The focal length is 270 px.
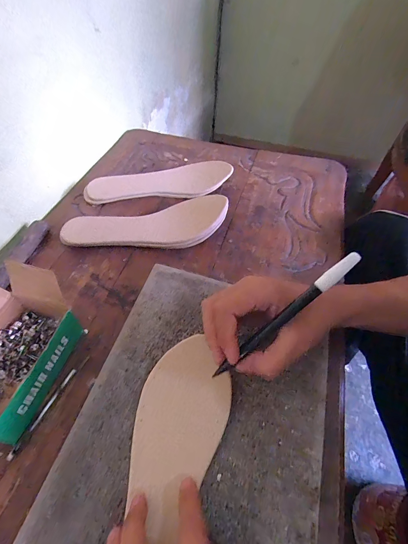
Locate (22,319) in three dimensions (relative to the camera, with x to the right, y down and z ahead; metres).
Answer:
(-0.202, 0.052, 0.304)

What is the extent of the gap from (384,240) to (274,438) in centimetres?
31.7

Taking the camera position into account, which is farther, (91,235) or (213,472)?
(91,235)

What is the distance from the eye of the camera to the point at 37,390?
25.7 centimetres

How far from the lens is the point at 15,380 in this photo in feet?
0.881

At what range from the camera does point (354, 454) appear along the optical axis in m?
0.601

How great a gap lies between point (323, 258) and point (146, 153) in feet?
1.260

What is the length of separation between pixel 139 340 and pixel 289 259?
0.233m

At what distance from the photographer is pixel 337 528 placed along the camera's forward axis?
225 millimetres

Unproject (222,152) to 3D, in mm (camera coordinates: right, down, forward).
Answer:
(36, -235, 537)

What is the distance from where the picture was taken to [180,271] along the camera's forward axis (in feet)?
1.150

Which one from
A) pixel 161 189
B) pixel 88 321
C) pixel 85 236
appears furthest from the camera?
pixel 161 189

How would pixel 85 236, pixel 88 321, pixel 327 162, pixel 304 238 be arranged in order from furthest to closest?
pixel 327 162, pixel 304 238, pixel 85 236, pixel 88 321

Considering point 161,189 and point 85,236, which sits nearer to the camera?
point 85,236

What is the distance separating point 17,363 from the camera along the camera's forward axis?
0.275m

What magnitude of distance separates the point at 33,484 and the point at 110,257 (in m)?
0.250

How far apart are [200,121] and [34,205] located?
34.31 inches

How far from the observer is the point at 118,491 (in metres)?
0.220

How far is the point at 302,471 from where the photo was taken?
0.753 feet

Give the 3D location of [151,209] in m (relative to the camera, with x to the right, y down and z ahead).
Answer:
(-0.086, -0.104, 0.453)

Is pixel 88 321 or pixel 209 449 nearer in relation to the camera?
pixel 209 449

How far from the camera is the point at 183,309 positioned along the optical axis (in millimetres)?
317

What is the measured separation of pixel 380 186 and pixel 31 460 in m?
1.258
